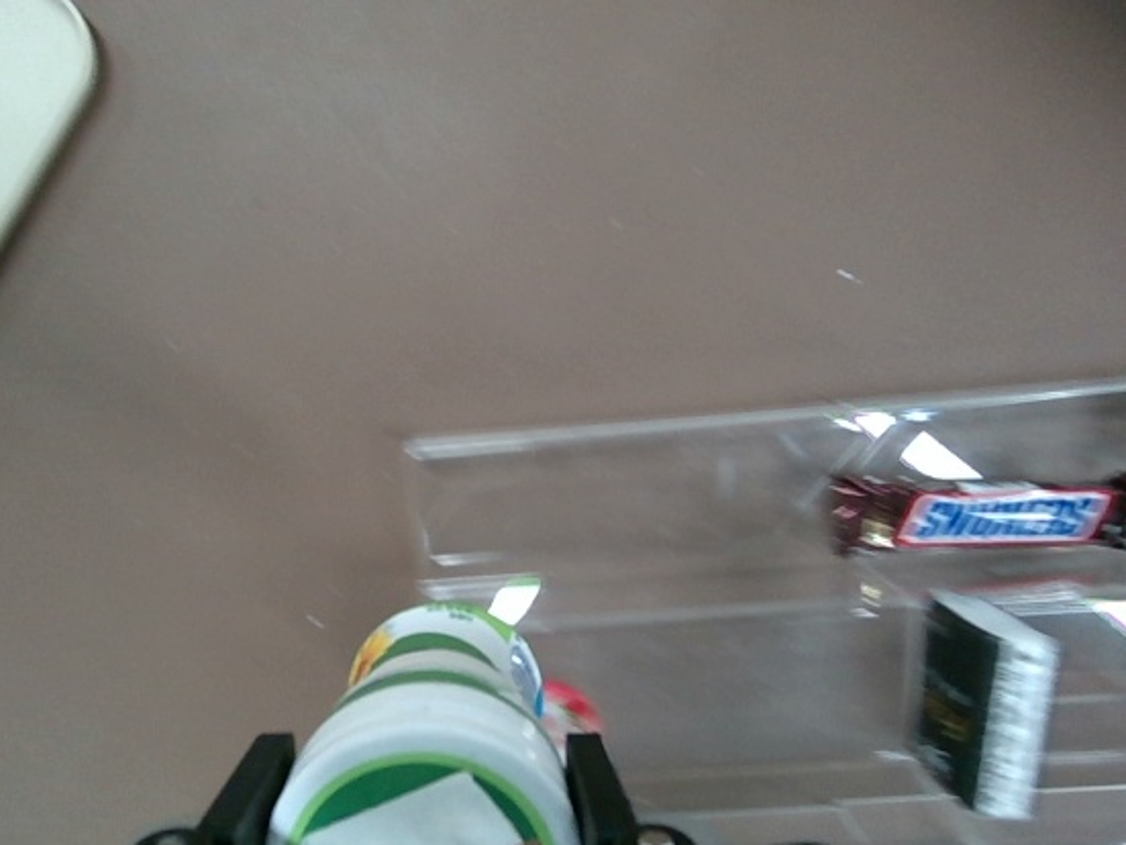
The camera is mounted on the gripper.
Query: Compare the depth of the small black box at (x=984, y=699) and the green gum at (x=425, y=819); which is closer to the camera?
Result: the green gum
Query: Compute the real length of the small black box at (x=984, y=699).
Result: 0.078 m
